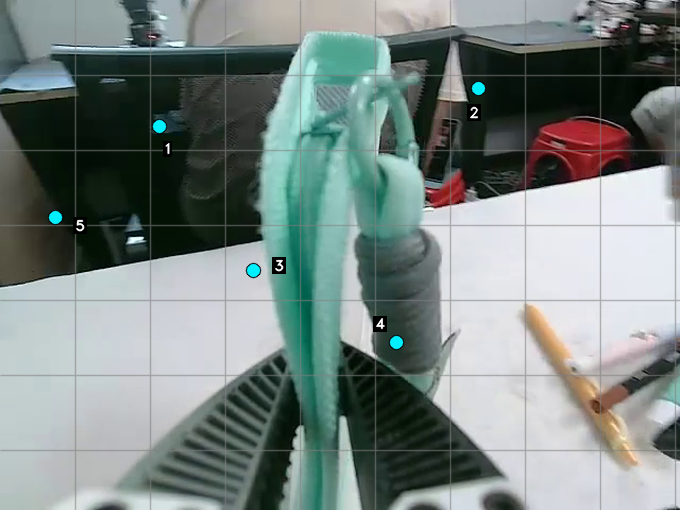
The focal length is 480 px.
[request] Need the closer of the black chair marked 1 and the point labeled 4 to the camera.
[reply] point labeled 4
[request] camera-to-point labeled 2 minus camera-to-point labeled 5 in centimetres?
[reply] 78.0
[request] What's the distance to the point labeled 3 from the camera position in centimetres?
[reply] 45.9
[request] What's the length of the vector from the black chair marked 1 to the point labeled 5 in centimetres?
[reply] 89.4
